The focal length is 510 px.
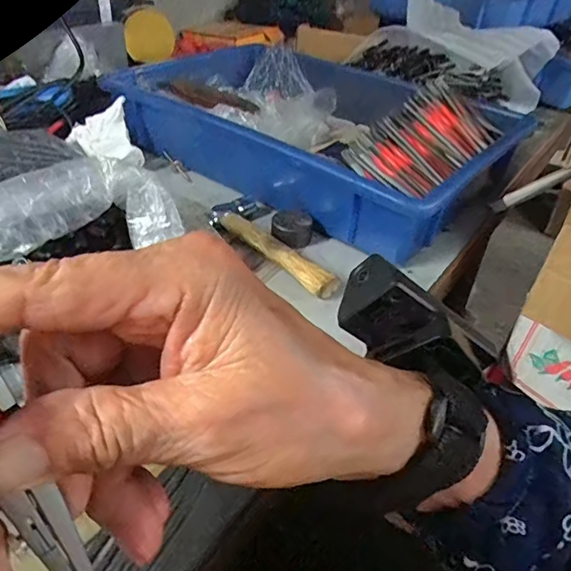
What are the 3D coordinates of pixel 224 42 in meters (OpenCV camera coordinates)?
(-0.098, -0.393, 0.821)

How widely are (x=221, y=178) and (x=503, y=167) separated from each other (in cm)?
31.3

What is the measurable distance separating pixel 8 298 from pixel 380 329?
13.4 cm

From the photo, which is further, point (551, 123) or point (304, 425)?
point (551, 123)

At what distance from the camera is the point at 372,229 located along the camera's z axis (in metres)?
0.447

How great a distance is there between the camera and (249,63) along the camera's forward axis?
0.747 meters

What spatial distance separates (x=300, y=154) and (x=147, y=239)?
15.1 centimetres

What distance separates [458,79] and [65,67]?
22.39 inches

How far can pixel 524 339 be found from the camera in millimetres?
507

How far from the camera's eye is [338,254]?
17.96 inches

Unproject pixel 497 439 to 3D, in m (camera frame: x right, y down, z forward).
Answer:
(0.078, 0.056, 0.186)

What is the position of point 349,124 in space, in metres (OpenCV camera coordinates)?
(0.086, -0.216, 0.683)

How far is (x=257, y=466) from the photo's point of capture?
13.3 centimetres

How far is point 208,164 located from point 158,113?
0.251ft

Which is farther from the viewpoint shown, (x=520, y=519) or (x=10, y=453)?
(x=520, y=519)

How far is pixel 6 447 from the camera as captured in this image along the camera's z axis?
11.5cm

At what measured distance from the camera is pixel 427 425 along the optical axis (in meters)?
0.164

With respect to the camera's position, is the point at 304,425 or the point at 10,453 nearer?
the point at 10,453

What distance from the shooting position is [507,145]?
55.4cm

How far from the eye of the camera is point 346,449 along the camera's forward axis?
0.467 ft

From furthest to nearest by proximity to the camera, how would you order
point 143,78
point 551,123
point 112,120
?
point 551,123 > point 143,78 > point 112,120

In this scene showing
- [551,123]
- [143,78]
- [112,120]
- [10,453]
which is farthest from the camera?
[551,123]

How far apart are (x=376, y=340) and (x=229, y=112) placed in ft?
1.356
